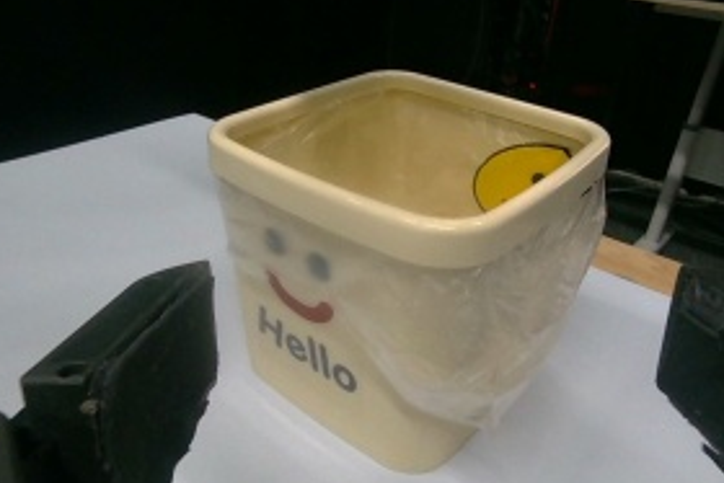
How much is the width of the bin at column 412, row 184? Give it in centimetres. ~16.6 cm
